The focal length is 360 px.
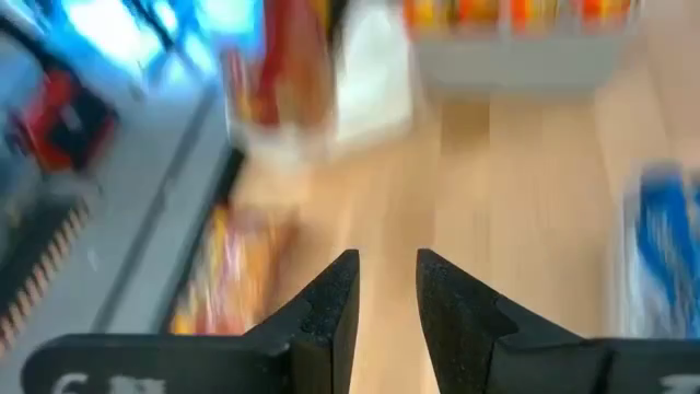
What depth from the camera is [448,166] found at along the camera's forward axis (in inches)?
13.80

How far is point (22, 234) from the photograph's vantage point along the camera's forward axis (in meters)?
2.07

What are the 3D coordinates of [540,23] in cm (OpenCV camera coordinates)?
(15.5, -14.6, 28.9)

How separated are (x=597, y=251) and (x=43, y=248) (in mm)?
2545

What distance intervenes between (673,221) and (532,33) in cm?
20.1

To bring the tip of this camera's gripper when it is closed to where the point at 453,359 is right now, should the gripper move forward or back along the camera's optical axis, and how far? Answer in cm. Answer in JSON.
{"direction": "back", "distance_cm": 3.5}

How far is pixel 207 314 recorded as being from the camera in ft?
1.02

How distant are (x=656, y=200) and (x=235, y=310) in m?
0.29

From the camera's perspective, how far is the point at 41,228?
6.702 ft

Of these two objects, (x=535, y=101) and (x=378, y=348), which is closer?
(x=378, y=348)

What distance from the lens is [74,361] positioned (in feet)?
0.12

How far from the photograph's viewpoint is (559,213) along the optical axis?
0.959 ft

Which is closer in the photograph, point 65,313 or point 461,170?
point 461,170

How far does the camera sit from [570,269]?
26.8cm

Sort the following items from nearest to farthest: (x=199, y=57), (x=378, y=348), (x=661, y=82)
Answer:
(x=378, y=348), (x=661, y=82), (x=199, y=57)

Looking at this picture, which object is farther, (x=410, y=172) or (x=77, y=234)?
(x=77, y=234)

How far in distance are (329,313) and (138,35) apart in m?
3.74

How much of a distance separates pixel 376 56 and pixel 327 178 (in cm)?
14.4

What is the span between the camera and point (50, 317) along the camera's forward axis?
166.2 cm

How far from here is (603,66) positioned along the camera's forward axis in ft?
0.98

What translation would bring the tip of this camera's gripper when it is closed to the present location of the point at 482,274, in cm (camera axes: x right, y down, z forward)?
(9.6, 4.1, 17.9)

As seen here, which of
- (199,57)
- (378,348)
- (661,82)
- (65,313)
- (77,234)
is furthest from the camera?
(199,57)

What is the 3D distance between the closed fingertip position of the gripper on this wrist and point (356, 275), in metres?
0.02

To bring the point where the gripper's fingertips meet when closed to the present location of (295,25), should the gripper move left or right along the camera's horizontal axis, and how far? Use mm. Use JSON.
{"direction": "left", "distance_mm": 37}

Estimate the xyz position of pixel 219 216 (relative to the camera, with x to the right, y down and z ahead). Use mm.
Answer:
(-150, 18, 396)

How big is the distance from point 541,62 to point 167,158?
2080 mm

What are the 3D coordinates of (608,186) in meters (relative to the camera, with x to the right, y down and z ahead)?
(0.211, -0.011, 0.290)
